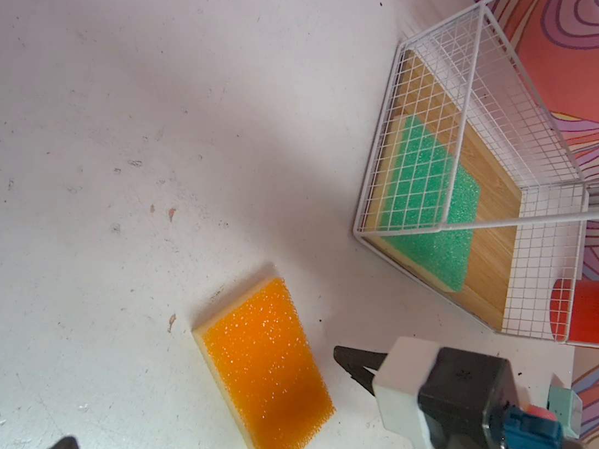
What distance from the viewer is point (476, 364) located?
0.517ft

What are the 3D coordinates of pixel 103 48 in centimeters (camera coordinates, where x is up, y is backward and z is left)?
(9.4, -20.5, 11.2)

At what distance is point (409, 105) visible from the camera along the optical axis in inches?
14.59

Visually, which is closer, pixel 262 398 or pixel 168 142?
pixel 168 142

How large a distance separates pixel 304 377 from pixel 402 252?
0.136 meters

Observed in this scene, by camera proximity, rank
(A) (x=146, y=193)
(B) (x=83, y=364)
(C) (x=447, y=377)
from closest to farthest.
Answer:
(C) (x=447, y=377) < (B) (x=83, y=364) < (A) (x=146, y=193)

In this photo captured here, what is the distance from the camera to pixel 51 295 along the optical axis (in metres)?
0.178

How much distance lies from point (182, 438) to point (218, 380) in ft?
0.130

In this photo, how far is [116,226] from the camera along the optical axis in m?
0.202

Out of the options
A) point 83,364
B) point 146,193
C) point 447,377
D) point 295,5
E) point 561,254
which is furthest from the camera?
point 561,254

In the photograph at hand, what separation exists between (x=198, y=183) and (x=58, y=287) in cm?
10.1

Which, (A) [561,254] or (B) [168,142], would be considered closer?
(B) [168,142]

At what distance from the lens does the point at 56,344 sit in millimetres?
177

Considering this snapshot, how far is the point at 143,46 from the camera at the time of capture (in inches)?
8.68

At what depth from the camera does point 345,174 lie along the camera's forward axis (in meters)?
0.334

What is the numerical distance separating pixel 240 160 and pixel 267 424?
175mm

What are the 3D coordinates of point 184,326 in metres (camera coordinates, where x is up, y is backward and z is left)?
(-0.061, -0.225, 0.074)

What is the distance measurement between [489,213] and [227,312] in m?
0.377

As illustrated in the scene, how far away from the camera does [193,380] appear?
226 millimetres

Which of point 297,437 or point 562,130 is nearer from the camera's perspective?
point 297,437

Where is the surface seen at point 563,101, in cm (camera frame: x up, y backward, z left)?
(18.6, -67.1, -42.9)

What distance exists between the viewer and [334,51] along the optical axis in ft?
1.094

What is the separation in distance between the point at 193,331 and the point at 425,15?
0.400m
